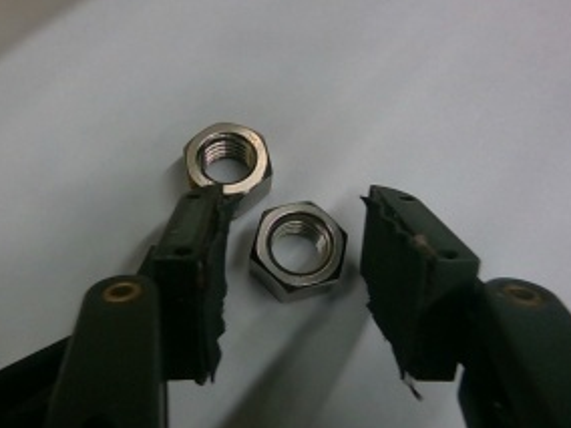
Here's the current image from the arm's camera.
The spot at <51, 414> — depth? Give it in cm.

4.7 cm

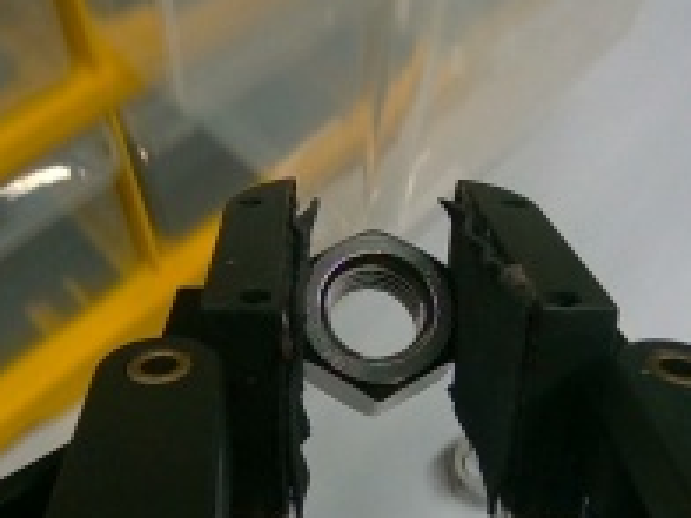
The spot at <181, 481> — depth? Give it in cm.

5.8 cm

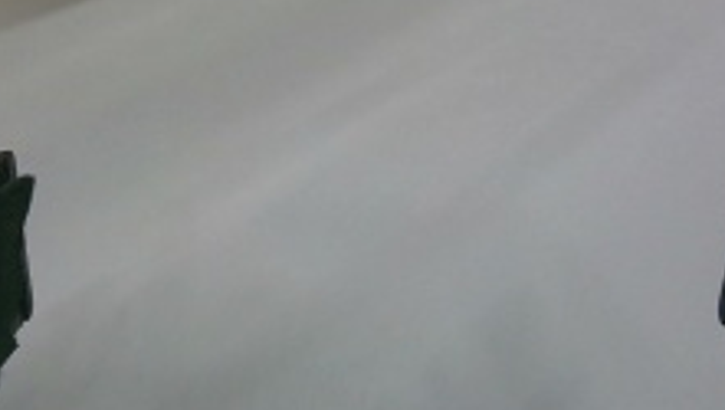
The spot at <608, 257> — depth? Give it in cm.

19.9 cm

